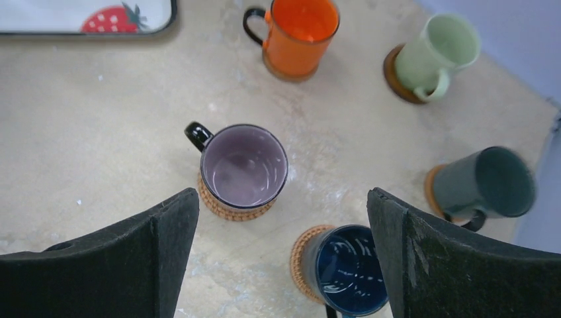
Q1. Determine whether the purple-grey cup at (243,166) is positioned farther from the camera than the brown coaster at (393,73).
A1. No.

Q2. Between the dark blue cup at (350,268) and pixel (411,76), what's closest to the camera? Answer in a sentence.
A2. Between the dark blue cup at (350,268) and pixel (411,76), the one more in the foreground is the dark blue cup at (350,268).

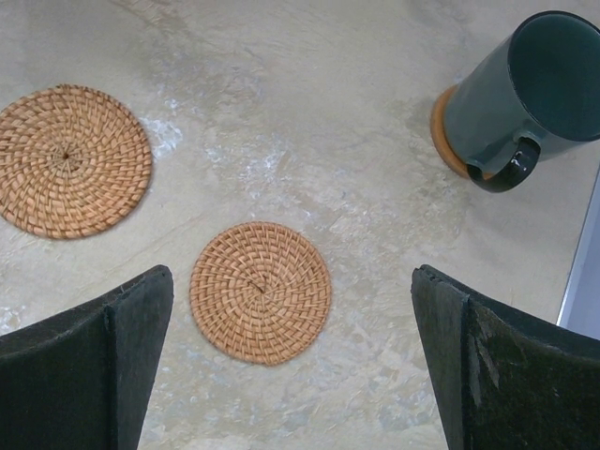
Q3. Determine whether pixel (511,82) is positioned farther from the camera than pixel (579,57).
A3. No.

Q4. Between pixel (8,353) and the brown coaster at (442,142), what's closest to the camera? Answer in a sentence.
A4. Between pixel (8,353) and the brown coaster at (442,142), the one more in the foreground is pixel (8,353).

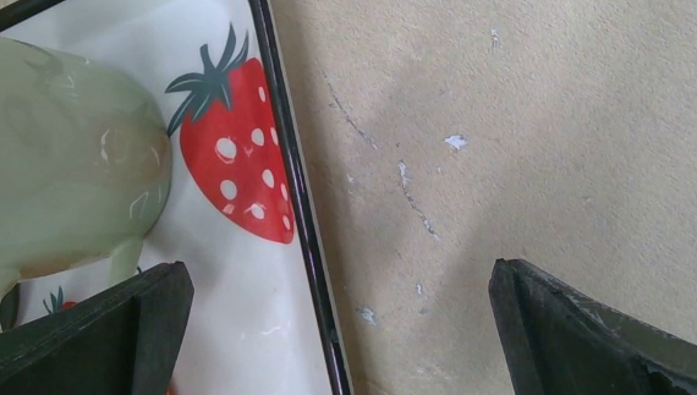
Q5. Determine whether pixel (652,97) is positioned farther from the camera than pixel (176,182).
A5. No.

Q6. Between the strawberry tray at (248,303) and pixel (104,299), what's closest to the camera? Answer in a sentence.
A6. Between the strawberry tray at (248,303) and pixel (104,299), the one more in the foreground is pixel (104,299).

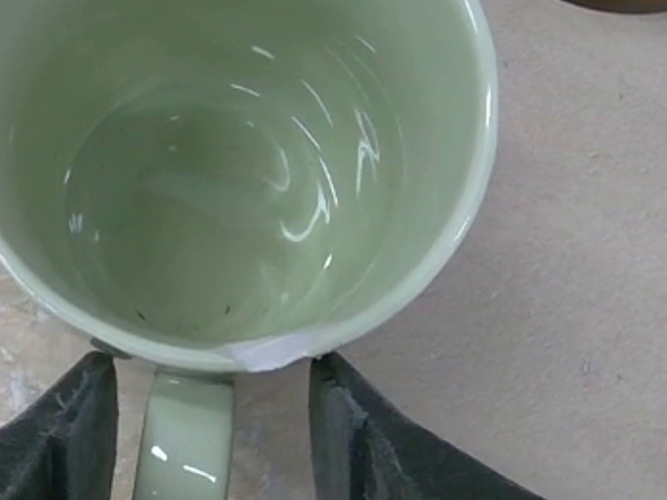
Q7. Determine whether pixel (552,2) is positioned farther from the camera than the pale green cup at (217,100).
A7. Yes.

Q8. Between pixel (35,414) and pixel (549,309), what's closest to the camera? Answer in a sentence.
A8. Between pixel (35,414) and pixel (549,309), the one more in the foreground is pixel (35,414).

